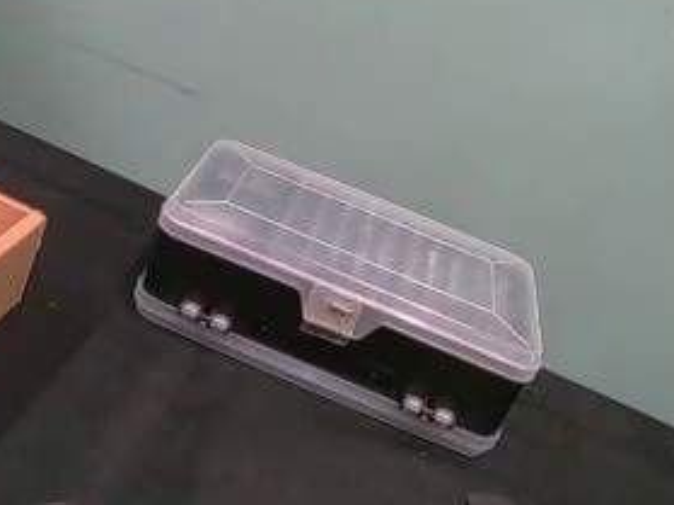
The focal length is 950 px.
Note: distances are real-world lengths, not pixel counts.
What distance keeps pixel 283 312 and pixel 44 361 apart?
3.67 inches

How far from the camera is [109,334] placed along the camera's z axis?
1.196 feet

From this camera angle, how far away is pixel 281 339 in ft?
1.24

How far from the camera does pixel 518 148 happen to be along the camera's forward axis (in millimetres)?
702

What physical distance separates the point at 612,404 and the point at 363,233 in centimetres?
15.9

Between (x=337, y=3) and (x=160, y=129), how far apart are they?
177mm

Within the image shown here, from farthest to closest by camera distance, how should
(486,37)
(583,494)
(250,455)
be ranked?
1. (486,37)
2. (583,494)
3. (250,455)

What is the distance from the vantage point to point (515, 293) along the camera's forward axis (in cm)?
41.8

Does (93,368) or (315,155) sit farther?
(315,155)

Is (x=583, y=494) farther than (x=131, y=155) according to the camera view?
No

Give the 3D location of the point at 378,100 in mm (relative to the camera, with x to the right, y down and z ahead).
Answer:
(28, -113, 710)

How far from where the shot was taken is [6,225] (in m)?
0.34

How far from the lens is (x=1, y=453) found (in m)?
0.29

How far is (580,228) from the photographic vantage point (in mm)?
717

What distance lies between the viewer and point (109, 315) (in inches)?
14.77

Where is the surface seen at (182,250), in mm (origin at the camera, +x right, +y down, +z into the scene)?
(-60, -1, 366)

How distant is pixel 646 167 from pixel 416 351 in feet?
1.23

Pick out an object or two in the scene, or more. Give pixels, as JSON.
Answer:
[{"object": "clear-lidded black plastic case", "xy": [346, 298]}]
